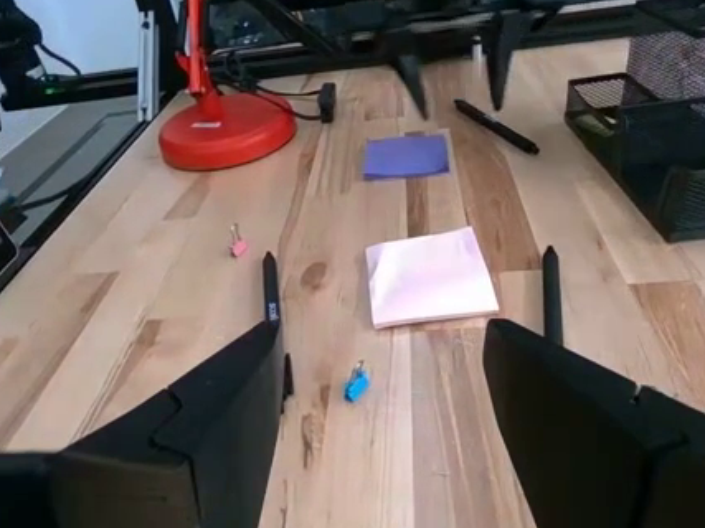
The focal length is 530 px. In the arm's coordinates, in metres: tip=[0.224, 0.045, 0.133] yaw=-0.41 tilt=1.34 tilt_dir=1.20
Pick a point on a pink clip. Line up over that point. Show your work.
Pink clip: pixel (238, 248)
Where the gripper would land: below the image
Error right in the image ≈ -0.116 m
Error up in the image ≈ 0.265 m
Image right, in the arm's axes = (cos(yaw), sin(yaw)) = (cos(-0.41), sin(-0.41)) = (0.917, -0.399)
Image up, in the arm's axes = (-sin(yaw), cos(yaw)) = (0.399, 0.917)
Move = error right × image right + error up × image up = -0.116 × (0.917, -0.399) + 0.265 × (0.399, 0.917) = (-0.001, 0.289) m
Target = tip + move = (0.224, 0.045) + (-0.001, 0.289) = (0.223, 0.334) m
Distance to move = √((-0.001)² + 0.289²) = 0.289 m
Lined up already (within 0.02 m)? 0.289 ≥ 0.02, so no
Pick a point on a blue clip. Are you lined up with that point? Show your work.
Blue clip: pixel (355, 388)
Where the gripper would land: below the image
Error right in the image ≈ -0.026 m
Error up in the image ≈ 0.116 m
Image right, in the arm's axes = (cos(yaw), sin(yaw)) = (cos(-0.41), sin(-0.41)) = (0.917, -0.399)
Image up, in the arm's axes = (-sin(yaw), cos(yaw)) = (0.399, 0.917)
Move = error right × image right + error up × image up = -0.026 × (0.917, -0.399) + 0.116 × (0.399, 0.917) = (0.022, 0.117) m
Target = tip + move = (0.224, 0.045) + (0.022, 0.117) = (0.246, 0.162) m
Distance to move = √(0.022² + 0.117²) = 0.119 m
Lined up (within 0.02 m)? 0.119 ≥ 0.02, so no
